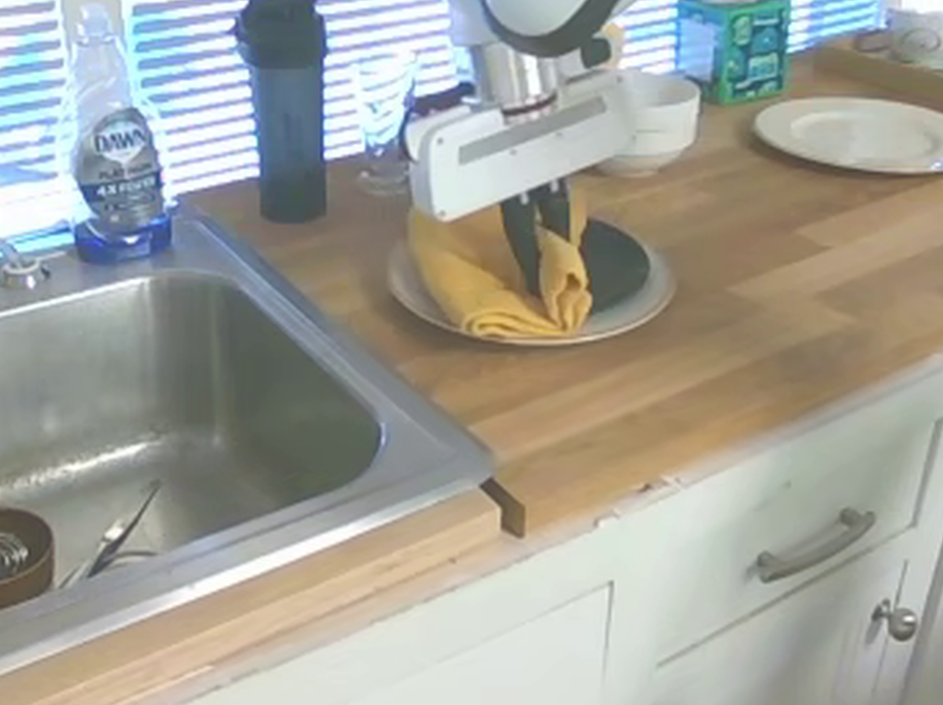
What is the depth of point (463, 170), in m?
0.842
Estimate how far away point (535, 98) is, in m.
0.840
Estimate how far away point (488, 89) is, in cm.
83.0
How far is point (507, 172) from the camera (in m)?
0.859
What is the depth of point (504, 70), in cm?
81.8
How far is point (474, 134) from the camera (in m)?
0.839
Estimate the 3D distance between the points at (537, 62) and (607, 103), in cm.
10.0
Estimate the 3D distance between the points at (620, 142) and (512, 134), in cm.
10.4
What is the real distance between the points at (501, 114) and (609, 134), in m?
0.106
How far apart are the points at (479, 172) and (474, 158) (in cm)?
1.2
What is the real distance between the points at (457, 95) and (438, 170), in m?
0.060
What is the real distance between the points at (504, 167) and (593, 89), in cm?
9.8
